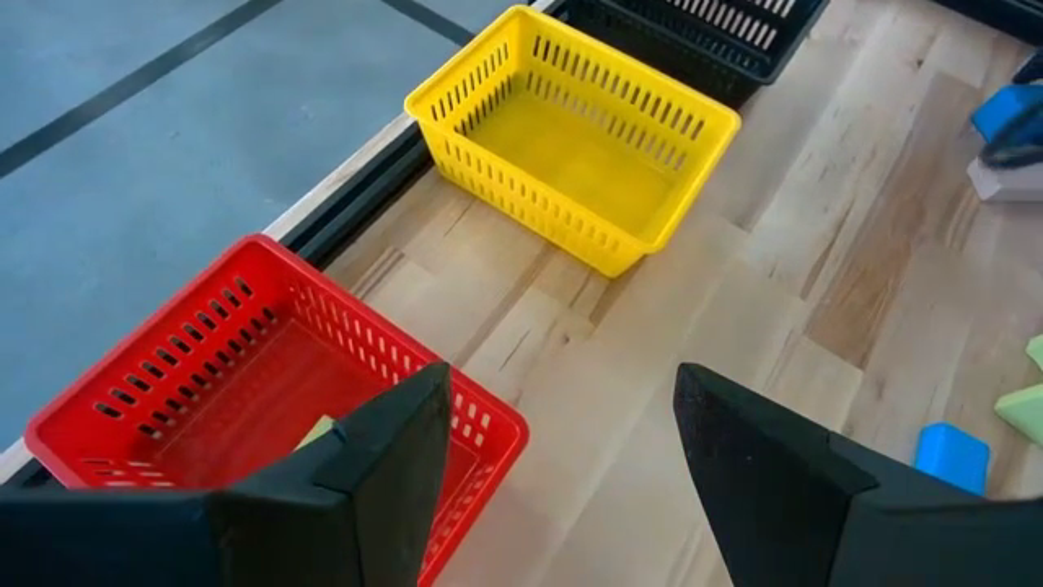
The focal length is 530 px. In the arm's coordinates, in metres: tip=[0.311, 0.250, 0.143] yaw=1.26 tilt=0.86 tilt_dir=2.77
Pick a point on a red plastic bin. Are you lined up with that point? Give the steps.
Red plastic bin: pixel (194, 367)
Where the gripper would land if lowered straight down: (527, 501)
Error right in the picture ≈ -0.153 m
Error up in the picture ≈ 0.052 m
Picture right, in the arm's axes = (cos(yaw), sin(yaw)) = (cos(1.26), sin(1.26)) = (0.306, 0.952)
Picture up, in the arm's axes = (-sin(yaw), cos(yaw)) = (-0.952, 0.306)
Move = error right × picture right + error up × picture up = -0.153 × (0.306, 0.952) + 0.052 × (-0.952, 0.306) = (-0.096, -0.130) m
Target = tip + move = (0.311, 0.250) + (-0.096, -0.130) = (0.215, 0.120) m
Length of the move = √((-0.096)² + (-0.130)²) = 0.162 m
Lined up (within 0.02 m)? 0.162 ≥ 0.02, so no
